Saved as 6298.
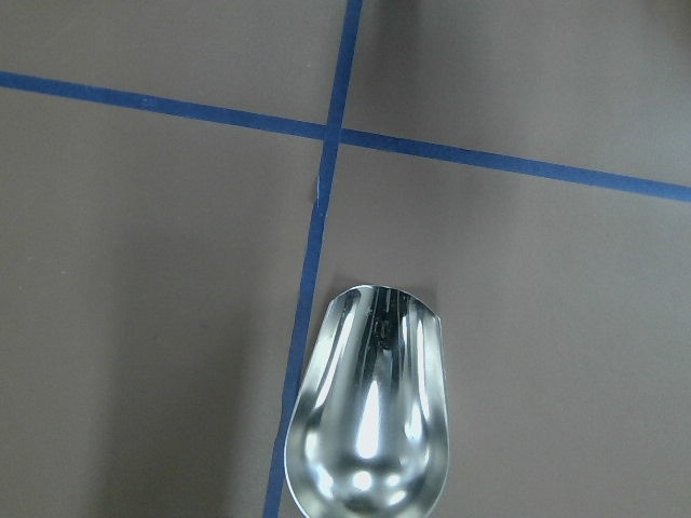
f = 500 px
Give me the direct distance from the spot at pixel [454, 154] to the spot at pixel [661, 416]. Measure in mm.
227

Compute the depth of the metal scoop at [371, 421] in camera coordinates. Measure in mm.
304

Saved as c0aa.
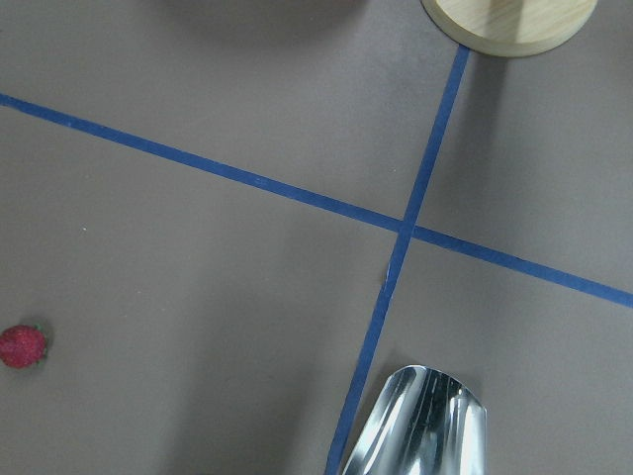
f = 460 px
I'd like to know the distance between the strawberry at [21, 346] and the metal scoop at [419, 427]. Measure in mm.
288

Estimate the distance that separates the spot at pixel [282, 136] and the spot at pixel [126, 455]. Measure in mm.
269

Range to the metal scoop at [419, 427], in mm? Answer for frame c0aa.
314

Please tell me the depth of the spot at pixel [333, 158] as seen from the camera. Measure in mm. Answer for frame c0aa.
363

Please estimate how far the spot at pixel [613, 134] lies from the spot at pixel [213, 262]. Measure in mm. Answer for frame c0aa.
329

